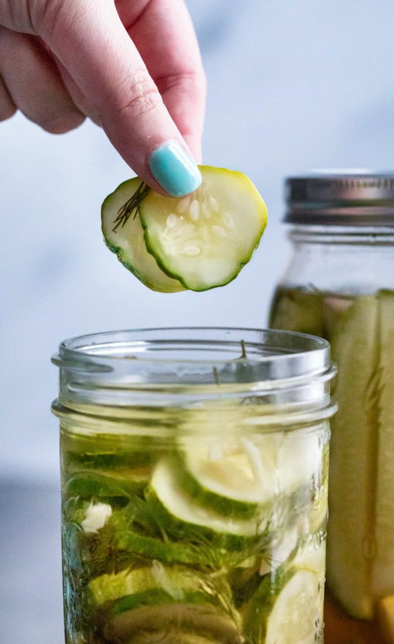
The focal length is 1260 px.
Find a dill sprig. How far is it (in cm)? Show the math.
Location: (131, 206)
Opposite edges: (112, 231), (146, 185)
Size in pixels = √((146 − 112)² + (231 − 185)²) = 57 px
Physical size ≈ 1.9 cm
Depth = focal length × physical size / size in pixels = 1260 × 1.9 / 57 = 42.0 cm
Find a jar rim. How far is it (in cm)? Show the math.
Location: (197, 369)
Opposite edges: (59, 369), (334, 367)
Size in pixels = √((334 − 59)² + (369 − 367)²) = 275 px
Physical size ≈ 8.3 cm
Depth = focal length × physical size / size in pixels = 1260 × 8.3 / 275 = 38.0 cm
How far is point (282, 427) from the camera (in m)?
0.38
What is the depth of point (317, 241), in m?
0.47
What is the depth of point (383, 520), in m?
0.45
